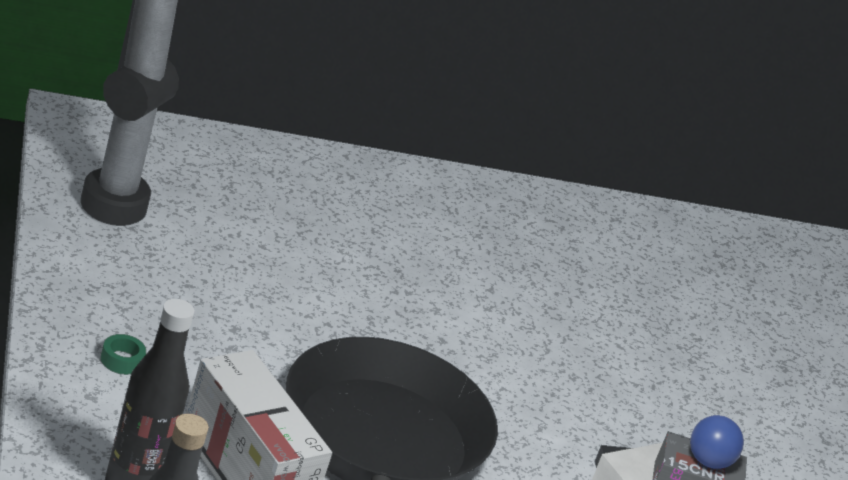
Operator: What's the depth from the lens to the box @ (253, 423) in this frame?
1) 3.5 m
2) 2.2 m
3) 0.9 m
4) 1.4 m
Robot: 2
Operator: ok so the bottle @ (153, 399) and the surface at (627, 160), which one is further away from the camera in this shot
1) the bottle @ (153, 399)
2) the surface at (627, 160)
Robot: 2
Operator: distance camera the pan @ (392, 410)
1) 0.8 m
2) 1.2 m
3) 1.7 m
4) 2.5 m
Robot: 4
